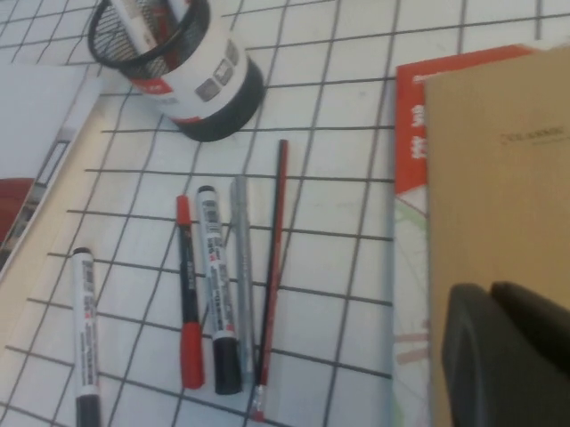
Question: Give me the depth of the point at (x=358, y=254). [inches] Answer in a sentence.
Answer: In this image, the depth of the point at (x=358, y=254) is roughly 13.2 inches.

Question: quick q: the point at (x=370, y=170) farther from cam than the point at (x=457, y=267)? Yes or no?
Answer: Yes

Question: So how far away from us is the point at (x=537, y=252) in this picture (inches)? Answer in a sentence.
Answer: Seen from the camera, the point at (x=537, y=252) lies at a depth of 10.5 inches.

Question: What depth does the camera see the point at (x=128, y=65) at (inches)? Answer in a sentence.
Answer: From where the picture was taken, the point at (x=128, y=65) is about 14.0 inches away.

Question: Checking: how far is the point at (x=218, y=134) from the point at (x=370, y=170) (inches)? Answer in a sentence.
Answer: A string stretched from the point at (x=218, y=134) to the point at (x=370, y=170) would measure 5.0 inches.

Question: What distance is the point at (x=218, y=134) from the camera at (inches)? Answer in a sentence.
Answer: The depth of the point at (x=218, y=134) is 16.4 inches.

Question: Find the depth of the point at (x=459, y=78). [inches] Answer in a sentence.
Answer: The distance from the camera to the point at (x=459, y=78) is 13.0 inches.

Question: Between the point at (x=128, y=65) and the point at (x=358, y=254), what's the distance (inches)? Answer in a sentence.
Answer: The real-world distance between the point at (x=128, y=65) and the point at (x=358, y=254) is approximately 7.6 inches.

